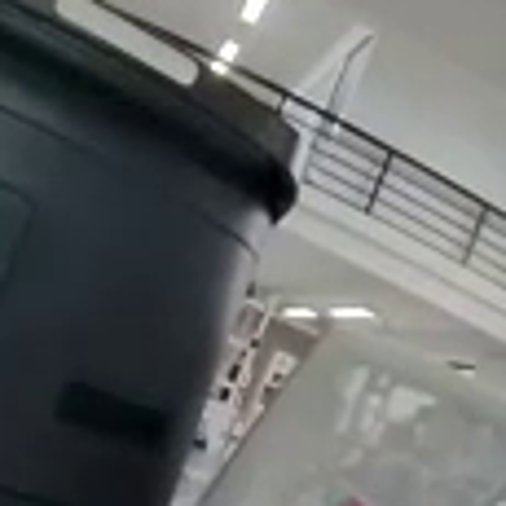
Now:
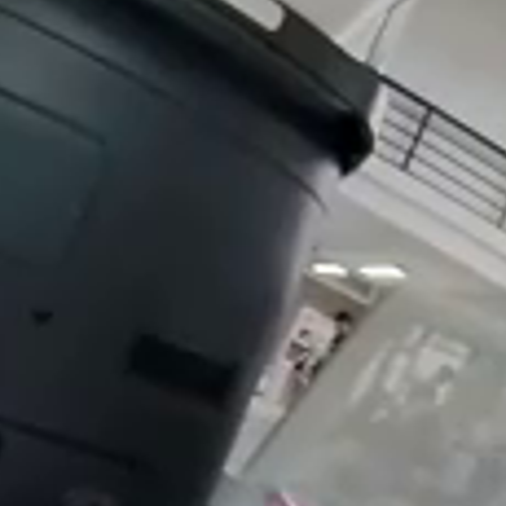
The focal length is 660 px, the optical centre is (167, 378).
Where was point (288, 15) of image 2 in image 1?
[203, 73]
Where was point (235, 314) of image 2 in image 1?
[167, 361]
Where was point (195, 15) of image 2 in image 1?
[118, 75]
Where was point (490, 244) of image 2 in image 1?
[455, 281]
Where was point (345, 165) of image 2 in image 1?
[274, 212]
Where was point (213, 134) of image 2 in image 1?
[137, 186]
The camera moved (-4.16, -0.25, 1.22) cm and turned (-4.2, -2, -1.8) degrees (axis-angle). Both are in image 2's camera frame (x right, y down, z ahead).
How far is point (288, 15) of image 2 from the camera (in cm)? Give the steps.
In image 1: (203, 73)
Lens distortion: too large to triangulate
Depth by eye ≈ 49.1 cm
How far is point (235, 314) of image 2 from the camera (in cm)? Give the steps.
In image 1: (167, 361)
Lens distortion: small
With the camera's turn undone = (167, 361) rotated by (4.2, 2, 1.8) degrees = (191, 313)
Shift in x = 191 - 235 = -44 px
Pixels from centre = 191 - 167 = 24 px
Depth = (focal length * move right - pixels from centre * move ahead) / shift = (660 * (-4.16) - 24 * 1.22) / (-44) = (-2745.6 - 29.28) / (-44) = -2774.88 / (-44) = 63.1 cm
